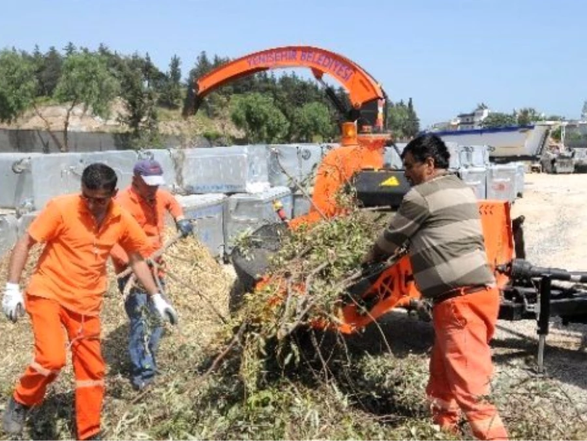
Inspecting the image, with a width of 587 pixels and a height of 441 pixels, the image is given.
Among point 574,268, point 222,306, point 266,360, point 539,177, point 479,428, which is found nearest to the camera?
point 479,428

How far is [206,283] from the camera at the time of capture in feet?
25.2

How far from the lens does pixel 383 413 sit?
4464 millimetres

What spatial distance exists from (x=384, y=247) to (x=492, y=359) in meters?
2.32

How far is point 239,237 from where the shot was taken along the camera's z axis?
210 inches

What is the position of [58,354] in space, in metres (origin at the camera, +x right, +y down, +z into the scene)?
(-1.33, 0.76, 3.98)

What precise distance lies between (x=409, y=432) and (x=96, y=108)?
45403mm

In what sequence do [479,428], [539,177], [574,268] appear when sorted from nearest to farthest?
[479,428], [574,268], [539,177]

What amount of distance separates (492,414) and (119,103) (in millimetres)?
63903

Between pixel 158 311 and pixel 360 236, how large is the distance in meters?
1.49

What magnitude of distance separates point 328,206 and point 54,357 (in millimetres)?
2651

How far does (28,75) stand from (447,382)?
1898 inches

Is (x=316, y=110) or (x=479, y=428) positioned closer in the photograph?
(x=479, y=428)

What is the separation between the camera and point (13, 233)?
851 centimetres

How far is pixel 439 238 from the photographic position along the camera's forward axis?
390 centimetres

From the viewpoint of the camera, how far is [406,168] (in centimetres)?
406

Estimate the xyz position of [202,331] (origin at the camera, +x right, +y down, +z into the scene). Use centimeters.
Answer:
(-82, 99, 633)

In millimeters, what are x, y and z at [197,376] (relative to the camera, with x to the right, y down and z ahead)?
(-669, 1084, 4911)

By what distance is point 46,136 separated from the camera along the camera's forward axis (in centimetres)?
3655

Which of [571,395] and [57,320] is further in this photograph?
[571,395]

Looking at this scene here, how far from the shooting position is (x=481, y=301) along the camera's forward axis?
3836 mm

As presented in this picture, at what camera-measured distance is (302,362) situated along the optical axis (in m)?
4.55

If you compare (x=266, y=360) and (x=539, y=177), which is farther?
(x=539, y=177)
